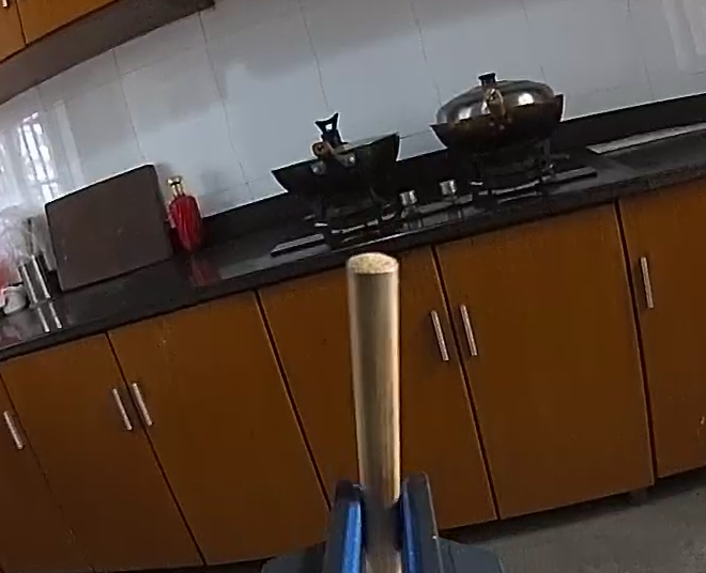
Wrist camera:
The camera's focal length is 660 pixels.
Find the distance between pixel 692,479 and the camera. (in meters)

1.39

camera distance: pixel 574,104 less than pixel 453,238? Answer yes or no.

No

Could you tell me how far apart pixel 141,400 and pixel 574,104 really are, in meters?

1.36

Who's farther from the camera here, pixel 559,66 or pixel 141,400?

pixel 559,66

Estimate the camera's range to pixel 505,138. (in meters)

1.42

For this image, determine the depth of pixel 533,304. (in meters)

1.29

